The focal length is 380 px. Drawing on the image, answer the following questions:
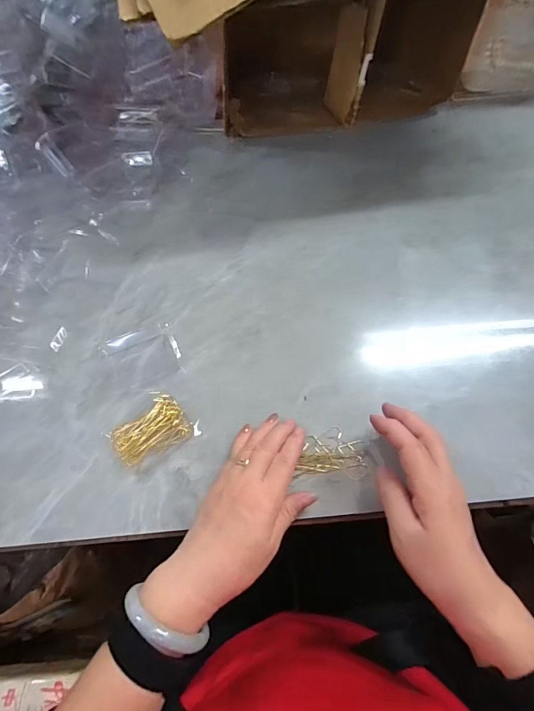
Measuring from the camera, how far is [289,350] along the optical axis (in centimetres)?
41.4

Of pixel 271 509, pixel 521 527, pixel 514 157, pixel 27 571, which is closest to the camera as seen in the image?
pixel 271 509

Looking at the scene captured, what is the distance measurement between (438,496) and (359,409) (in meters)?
0.13

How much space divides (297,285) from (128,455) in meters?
0.27

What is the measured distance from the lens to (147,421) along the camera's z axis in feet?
1.22

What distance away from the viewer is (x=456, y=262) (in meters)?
0.47

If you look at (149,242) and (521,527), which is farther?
(149,242)

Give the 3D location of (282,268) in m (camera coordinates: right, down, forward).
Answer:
(0.020, -0.108, 0.468)

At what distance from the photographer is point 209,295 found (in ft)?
1.49

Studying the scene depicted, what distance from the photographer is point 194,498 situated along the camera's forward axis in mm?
352

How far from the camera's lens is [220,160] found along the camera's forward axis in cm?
55.9

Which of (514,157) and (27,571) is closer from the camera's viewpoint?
(514,157)

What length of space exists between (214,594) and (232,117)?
641 millimetres

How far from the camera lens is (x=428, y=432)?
0.31m

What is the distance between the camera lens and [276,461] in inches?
12.70

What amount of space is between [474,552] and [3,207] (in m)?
0.63

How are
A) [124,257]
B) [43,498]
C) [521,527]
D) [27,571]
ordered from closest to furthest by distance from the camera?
[43,498] < [521,527] < [124,257] < [27,571]

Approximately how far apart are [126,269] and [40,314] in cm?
12.2

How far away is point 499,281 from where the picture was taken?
1.492 feet

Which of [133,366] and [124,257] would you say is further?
[124,257]

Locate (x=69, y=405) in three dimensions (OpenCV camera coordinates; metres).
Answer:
(-0.208, 0.053, 0.397)

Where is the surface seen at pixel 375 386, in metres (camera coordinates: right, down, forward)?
(0.115, 0.033, 0.399)

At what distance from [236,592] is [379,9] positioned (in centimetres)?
66.5
